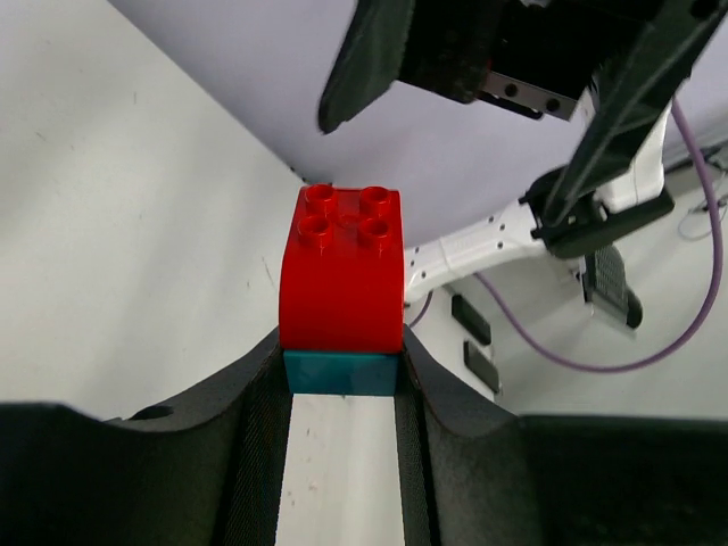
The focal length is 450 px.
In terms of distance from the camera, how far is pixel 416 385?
93mm

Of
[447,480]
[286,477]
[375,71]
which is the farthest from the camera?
[286,477]

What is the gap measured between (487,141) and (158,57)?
527mm

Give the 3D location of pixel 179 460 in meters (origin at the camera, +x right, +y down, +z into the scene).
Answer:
(-0.021, 0.021, 0.051)

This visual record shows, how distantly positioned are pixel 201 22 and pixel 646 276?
1073 mm

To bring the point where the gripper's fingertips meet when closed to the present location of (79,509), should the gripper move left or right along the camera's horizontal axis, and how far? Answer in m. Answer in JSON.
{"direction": "left", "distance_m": 0.019}

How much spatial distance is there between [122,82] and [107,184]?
0.547 feet

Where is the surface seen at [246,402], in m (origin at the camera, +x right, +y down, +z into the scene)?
(-0.022, 0.024, 0.083)

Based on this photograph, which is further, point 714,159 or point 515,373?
point 515,373

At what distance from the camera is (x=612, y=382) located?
1.331 metres

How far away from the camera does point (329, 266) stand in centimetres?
11.4

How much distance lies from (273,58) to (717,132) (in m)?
0.710

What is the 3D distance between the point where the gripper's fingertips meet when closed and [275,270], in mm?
517

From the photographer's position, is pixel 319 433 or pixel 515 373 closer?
pixel 319 433

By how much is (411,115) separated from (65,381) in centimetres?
60.1

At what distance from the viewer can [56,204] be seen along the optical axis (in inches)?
17.38

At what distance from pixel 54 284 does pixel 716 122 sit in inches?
36.69

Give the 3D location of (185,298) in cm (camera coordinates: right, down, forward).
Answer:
(-20.4, 2.6, 51.4)

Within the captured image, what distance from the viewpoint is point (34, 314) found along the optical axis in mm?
388

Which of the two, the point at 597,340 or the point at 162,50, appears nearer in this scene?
the point at 162,50

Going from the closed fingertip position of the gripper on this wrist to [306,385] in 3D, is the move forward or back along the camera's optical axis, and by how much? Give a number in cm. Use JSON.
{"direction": "back", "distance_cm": 2.6}

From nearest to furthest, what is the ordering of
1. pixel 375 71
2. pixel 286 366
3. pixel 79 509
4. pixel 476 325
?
pixel 79 509 → pixel 286 366 → pixel 375 71 → pixel 476 325

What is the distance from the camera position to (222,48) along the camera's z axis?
2.193 ft

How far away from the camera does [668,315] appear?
1.131m

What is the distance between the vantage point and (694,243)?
3.189ft

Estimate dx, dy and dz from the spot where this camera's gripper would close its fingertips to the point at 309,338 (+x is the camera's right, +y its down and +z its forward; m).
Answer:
(-0.008, -0.002, -0.034)

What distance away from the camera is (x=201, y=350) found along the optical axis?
0.505 meters
